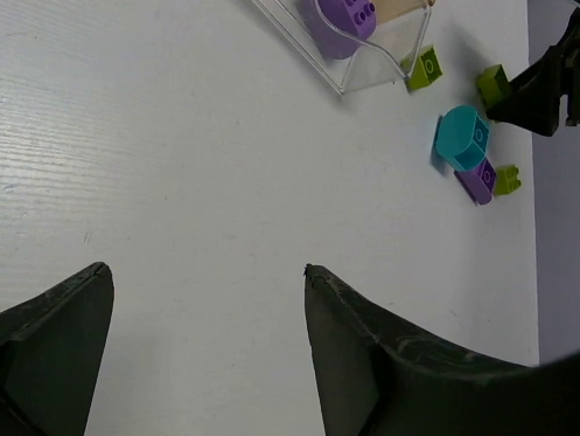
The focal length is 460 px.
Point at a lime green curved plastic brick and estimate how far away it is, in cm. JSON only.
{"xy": [508, 184], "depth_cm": 55.7}
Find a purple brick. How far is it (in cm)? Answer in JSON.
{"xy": [344, 2], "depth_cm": 35.0}
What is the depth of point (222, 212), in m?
0.32
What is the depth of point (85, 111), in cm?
26.8
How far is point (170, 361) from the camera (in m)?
0.29
